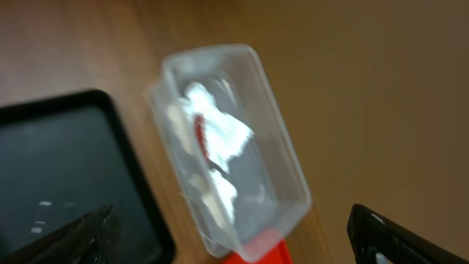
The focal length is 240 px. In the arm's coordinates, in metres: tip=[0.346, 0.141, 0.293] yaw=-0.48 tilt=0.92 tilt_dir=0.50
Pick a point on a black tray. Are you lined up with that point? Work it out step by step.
Black tray: pixel (70, 171)
Where the gripper would land if lowered vertically: (102, 200)
Error right in the image ≈ -0.044 m
Error up in the image ≈ 0.037 m
Image right, in the arm's axes = (cos(yaw), sin(yaw)) = (cos(-0.48), sin(-0.48)) = (0.887, -0.462)
Image up, in the arm's axes = (-sin(yaw), cos(yaw)) = (0.462, 0.887)
Move = error right * image right + error up * image up = -0.044 * (0.887, -0.462) + 0.037 * (0.462, 0.887) = (-0.022, 0.053) m
Goal = tip + move = (0.346, 0.141) + (-0.022, 0.053) = (0.324, 0.194) m
Distance to move = sqrt((-0.022)^2 + 0.053^2) = 0.057 m
Lined up (within 0.02 m)? 0.057 >= 0.02, so no
